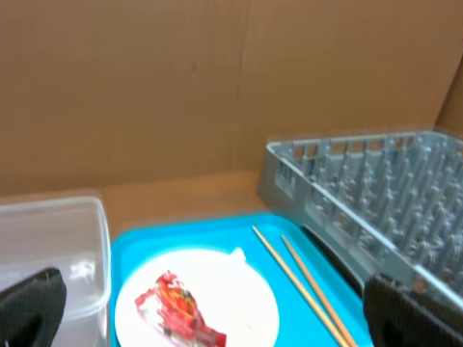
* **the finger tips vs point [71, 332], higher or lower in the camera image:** Higher.
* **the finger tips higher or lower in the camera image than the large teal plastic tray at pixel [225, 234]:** Lower.
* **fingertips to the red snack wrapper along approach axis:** 187 millimetres.
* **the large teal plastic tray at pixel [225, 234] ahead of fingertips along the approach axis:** 349 millimetres.
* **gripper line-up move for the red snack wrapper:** Left: 57 millimetres and down: 226 millimetres.
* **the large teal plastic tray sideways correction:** Right: 14 millimetres.
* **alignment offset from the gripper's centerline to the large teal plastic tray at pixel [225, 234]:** Right: 14 millimetres and down: 244 millimetres.
